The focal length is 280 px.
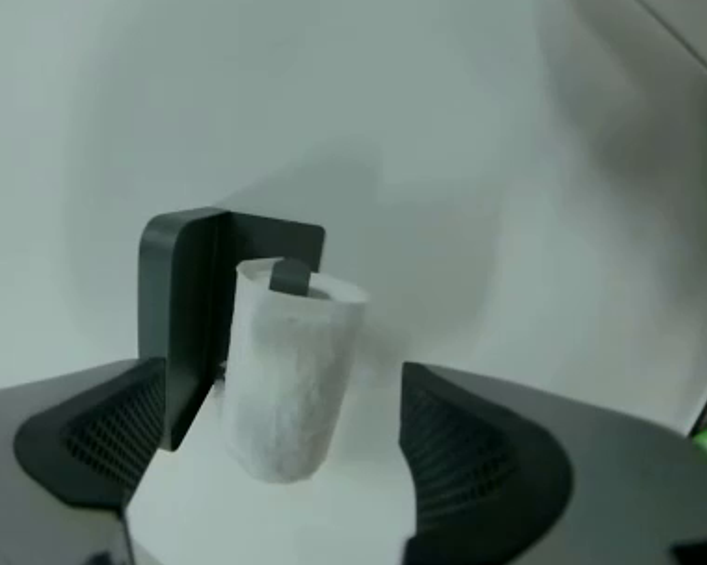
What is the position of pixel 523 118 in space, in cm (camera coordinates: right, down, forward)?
(15.7, -13.2, 21.4)

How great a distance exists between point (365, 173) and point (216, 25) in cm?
17.6

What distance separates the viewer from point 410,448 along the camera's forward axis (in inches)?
3.60

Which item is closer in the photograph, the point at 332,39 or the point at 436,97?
the point at 332,39

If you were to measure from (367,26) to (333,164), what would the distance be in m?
0.118

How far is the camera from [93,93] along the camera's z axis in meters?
0.141

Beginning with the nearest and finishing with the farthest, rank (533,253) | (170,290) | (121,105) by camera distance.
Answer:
(170,290) → (121,105) → (533,253)

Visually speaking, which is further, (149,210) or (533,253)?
(533,253)

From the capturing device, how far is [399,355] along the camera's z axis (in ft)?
0.878

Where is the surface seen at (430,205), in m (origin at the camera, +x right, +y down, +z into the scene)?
(0.063, -0.060, 0.225)

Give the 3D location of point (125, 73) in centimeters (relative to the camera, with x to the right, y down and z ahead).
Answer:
(-18.6, -17.6, 14.3)

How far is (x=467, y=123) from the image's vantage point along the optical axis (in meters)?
0.208

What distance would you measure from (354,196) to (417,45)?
0.135m

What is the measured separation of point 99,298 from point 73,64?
24.1 cm

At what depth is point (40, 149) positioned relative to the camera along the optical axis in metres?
0.144

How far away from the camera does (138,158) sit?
17.2cm

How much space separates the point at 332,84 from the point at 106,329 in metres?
0.315

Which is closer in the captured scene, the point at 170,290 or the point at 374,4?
the point at 170,290

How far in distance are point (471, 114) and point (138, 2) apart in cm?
31.4

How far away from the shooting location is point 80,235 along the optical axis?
0.597 ft

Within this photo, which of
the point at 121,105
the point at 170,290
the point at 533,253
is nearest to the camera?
the point at 170,290

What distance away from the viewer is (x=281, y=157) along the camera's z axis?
19.4cm

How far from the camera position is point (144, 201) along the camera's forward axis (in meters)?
0.185
